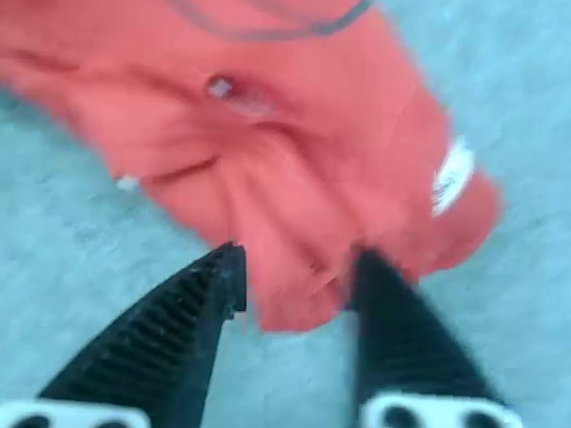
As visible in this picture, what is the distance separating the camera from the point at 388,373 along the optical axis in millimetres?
90

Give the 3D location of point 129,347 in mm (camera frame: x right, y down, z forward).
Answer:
(-30, 26, 95)

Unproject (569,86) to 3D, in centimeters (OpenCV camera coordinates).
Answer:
(13.2, -6.0, 22.9)

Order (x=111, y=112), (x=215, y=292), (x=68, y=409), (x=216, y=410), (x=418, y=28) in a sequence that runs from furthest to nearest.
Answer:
1. (x=216, y=410)
2. (x=418, y=28)
3. (x=111, y=112)
4. (x=215, y=292)
5. (x=68, y=409)

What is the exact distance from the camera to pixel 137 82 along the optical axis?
0.561 feet

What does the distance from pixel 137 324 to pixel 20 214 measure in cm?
12.1

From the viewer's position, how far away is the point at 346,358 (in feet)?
0.807

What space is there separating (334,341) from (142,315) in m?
0.154

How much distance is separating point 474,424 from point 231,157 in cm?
12.2

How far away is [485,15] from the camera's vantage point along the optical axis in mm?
210

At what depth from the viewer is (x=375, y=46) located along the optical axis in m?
0.180

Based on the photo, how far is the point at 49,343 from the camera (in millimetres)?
211

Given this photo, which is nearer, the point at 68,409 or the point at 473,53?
the point at 68,409

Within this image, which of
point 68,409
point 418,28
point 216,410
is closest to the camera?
point 68,409

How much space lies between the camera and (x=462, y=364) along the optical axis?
0.094m

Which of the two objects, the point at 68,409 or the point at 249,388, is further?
the point at 249,388

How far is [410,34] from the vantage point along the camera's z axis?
0.205 metres

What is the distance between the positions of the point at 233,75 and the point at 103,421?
12.5 centimetres

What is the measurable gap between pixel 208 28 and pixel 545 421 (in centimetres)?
28.1

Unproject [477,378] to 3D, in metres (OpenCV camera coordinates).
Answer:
(0.035, 0.030, 0.091)

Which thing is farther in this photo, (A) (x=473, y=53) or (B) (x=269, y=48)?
(A) (x=473, y=53)

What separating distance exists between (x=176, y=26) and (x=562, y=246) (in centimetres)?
21.6

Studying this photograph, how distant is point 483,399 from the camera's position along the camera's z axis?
0.282 feet
